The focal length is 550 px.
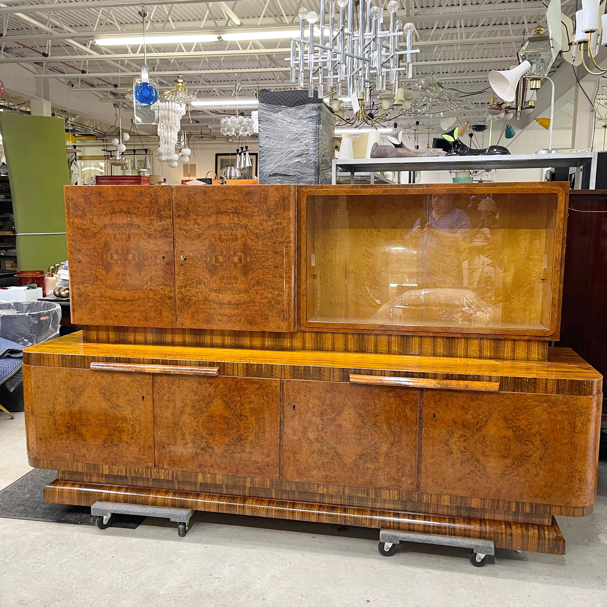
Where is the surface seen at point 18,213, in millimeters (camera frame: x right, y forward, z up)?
(-3793, 7387, 1196)

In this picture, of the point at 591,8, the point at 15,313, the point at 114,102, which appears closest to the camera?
the point at 591,8

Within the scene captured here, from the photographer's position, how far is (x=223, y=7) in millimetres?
7395

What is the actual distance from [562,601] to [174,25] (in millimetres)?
9025

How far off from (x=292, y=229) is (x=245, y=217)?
0.75ft

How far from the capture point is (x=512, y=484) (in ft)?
7.43

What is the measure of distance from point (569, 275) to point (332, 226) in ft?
5.10

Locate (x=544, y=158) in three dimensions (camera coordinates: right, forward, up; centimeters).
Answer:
(117, 270, 71)

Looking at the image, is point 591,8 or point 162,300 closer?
point 591,8

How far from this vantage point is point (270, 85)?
11.3 metres

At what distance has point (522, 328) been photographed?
2.49m

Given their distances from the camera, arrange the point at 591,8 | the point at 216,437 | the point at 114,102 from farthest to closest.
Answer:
the point at 114,102 → the point at 216,437 → the point at 591,8

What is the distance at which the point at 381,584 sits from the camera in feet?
7.25

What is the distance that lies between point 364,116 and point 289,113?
184 cm

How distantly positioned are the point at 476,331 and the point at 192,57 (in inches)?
315

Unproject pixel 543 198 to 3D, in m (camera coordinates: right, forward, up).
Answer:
(1.07, 2.46, 0.46)

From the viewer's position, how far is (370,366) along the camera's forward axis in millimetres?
2379

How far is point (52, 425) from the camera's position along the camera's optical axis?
2652 millimetres

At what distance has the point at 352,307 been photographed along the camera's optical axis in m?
2.74

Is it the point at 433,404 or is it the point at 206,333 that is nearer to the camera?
the point at 433,404

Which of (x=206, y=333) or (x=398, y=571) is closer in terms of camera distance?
(x=398, y=571)

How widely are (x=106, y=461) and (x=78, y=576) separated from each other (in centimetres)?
53

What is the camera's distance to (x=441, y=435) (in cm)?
231
